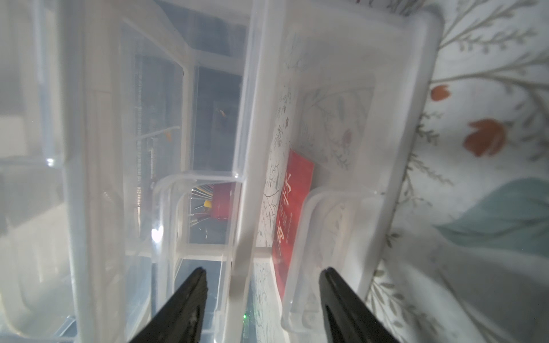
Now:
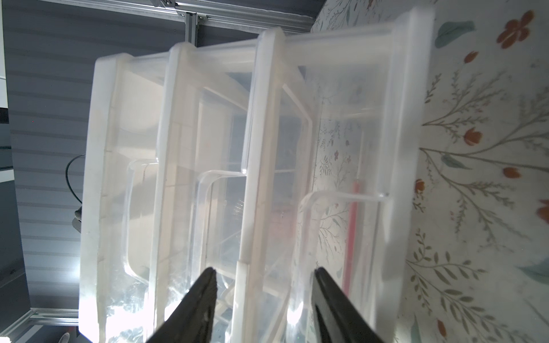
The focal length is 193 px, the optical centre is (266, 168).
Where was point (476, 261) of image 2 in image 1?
[391, 223]
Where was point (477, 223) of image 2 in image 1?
[397, 172]
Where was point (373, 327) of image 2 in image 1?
moved
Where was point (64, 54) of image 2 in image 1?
out of view
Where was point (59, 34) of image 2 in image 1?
out of view
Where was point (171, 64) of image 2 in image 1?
out of view
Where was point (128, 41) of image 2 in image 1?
out of view
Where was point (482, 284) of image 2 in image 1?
[393, 252]
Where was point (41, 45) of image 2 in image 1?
out of view
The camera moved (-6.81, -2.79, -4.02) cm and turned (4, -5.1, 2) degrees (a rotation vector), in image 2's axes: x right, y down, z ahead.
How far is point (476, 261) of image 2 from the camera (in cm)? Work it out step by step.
Match in image 1: (391, 223)
Lens distortion: small, but non-square pixels can throw off triangulation
Depth by eye: about 12.6 cm
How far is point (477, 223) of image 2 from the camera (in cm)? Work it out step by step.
Match in image 1: (397, 172)
Lens distortion: small
Without the rotation = (397, 172) rotated by (-4, 5.1, -2) degrees = (425, 181)
Parallax in x = 425 - 477 = -52 px
Pixels from centre = 425 - 266 = 159 px
Depth = (focal length * move right - pixels from centre * move ahead) / parallax = (193 * (-6.81) - 159 * (-4.02)) / (-52) = (-1314.33 - (-639.18)) / (-52) = -675.15 / (-52) = 13.0 cm
